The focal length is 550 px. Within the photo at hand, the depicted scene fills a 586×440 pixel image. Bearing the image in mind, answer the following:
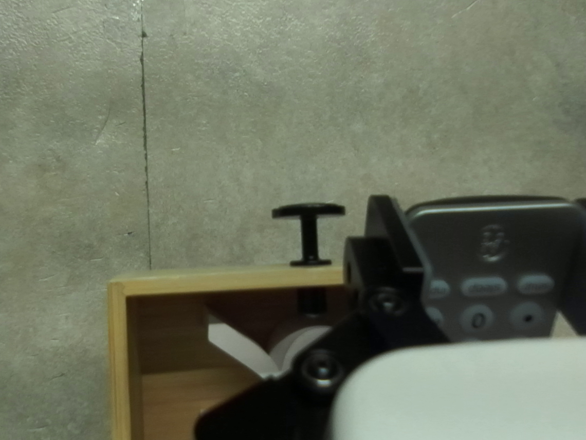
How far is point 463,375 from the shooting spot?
7.9 cm

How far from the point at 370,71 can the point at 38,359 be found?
27.6 centimetres

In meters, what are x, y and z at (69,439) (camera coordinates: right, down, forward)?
(-0.134, 0.132, 0.324)

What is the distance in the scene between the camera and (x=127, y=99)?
33.4 cm

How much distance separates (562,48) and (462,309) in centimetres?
30.2

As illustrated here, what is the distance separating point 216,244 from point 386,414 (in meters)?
0.278

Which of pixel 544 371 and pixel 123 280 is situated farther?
pixel 123 280

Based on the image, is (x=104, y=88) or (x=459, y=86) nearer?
(x=104, y=88)

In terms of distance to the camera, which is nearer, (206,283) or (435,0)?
(206,283)

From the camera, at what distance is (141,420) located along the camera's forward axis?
0.237 m

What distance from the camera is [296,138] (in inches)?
14.05

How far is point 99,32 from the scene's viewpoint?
1.086 ft

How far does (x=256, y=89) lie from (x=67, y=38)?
121mm

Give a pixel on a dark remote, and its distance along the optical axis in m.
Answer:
[492,245], 0.166 m

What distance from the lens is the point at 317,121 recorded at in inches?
14.17

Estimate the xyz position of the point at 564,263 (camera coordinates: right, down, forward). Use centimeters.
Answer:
(7.3, 1.2, 15.6)

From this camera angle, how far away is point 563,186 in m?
0.397

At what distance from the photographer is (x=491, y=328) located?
0.573ft
